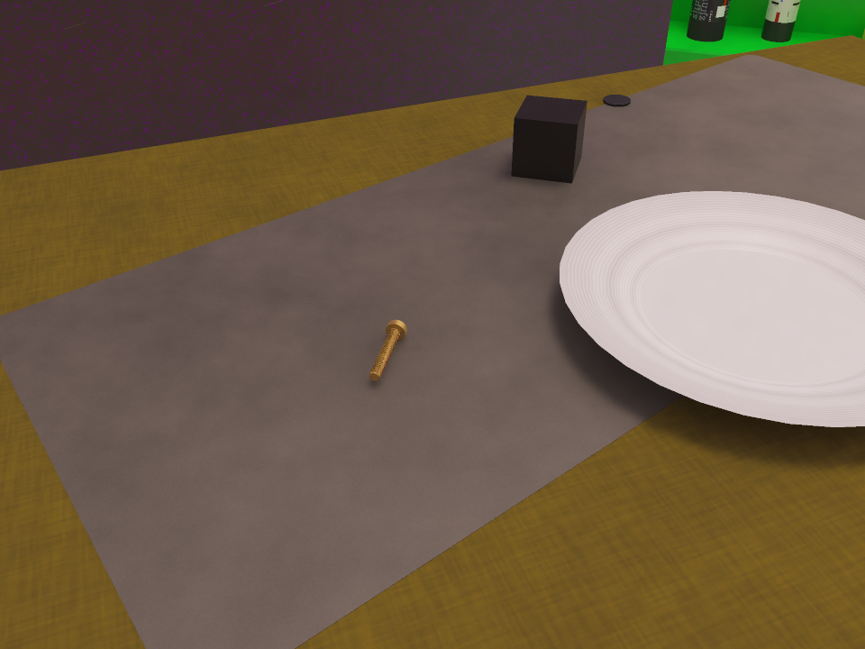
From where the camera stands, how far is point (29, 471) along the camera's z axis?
0.305 m

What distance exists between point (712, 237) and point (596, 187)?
0.293 feet

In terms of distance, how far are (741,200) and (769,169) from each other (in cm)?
8.5

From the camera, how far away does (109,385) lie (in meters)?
0.345

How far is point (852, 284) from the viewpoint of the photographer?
38.8 cm

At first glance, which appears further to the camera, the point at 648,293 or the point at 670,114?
the point at 670,114

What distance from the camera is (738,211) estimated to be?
431mm

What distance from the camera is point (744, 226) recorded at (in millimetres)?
424

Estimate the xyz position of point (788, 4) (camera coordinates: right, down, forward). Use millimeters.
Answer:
(732, -658, 1612)

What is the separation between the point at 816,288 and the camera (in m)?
0.387

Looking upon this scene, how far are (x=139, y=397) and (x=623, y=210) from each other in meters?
0.264

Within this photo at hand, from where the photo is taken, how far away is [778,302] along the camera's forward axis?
379mm

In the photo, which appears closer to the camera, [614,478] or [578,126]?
[614,478]

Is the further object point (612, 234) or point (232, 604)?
point (612, 234)

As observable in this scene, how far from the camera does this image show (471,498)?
0.290m

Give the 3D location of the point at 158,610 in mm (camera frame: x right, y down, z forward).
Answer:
(-89, 93, 255)

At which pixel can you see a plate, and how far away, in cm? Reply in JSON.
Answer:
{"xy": [730, 301], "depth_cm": 38.0}

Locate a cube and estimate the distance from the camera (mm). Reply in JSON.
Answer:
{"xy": [548, 138], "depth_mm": 477}

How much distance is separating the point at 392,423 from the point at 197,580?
0.319ft
